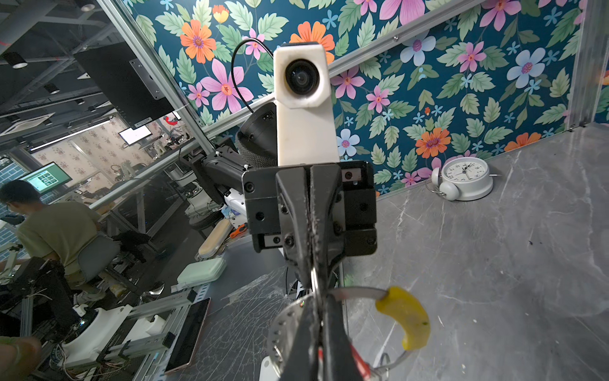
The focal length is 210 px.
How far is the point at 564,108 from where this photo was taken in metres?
0.61

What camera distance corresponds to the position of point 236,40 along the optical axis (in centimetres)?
55.2

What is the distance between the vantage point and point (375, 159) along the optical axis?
2.338ft

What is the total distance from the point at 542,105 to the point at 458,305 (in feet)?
2.01

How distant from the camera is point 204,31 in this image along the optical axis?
1.777 ft

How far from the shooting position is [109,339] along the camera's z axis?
670mm

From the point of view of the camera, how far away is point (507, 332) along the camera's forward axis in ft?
1.08

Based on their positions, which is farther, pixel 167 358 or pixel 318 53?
pixel 167 358

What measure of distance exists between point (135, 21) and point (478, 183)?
92.5 cm

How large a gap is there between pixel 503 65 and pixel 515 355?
620 mm

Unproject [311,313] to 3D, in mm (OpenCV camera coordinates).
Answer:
(-3, 45, 79)

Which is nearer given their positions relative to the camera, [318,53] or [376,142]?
[318,53]

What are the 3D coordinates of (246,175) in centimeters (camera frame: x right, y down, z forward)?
(-5.4, -0.6, 15.8)

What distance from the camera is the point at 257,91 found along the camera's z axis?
61.0 cm

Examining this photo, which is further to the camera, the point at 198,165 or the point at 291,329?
the point at 198,165

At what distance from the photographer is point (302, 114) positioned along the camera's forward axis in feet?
0.51

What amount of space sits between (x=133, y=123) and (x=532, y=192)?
1104 millimetres

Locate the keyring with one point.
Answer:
[357, 290]
